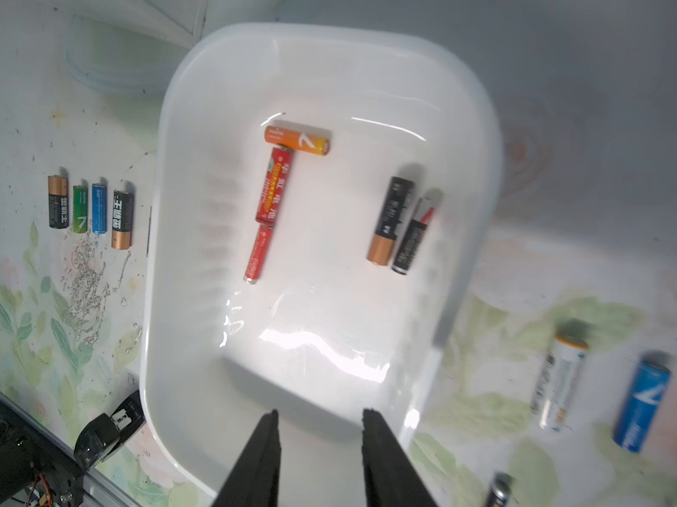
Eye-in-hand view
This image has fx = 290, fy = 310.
[request] Looking down the gripper's axis, how far ahead of the tips is the slim red battery seen at (279, 167) (cm)? Digits only.
[reply] 12.9
[request] lateral/vertical alignment correction for the orange battery seen at (296, 140)
(in cm) Digits only. Use signs: + is right and up.
[reply] -1.1, +6.8
[request] Distance and direction, both horizontal and vertical, from the gripper's aim to the red cylindrical battery seen at (265, 231) (cm)? Digits only. Count right and up as positive.
[reply] -3.4, +1.3
[request] Up or down in the image to point at the slim red battery seen at (279, 167)?
[reply] up
